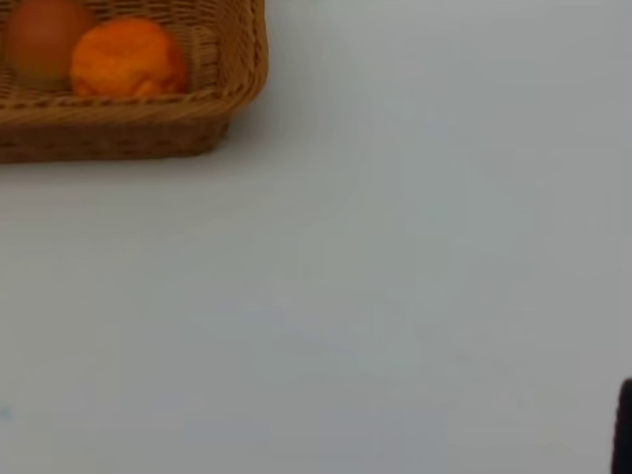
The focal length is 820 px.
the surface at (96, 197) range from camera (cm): 51.6
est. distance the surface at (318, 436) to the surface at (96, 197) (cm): 21.4
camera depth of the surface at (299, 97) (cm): 58.6
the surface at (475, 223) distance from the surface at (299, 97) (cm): 16.2
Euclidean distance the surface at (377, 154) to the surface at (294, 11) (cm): 17.6
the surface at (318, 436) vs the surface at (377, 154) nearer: surface at (318, 436)
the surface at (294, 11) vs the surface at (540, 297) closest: surface at (540, 297)
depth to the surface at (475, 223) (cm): 50.7
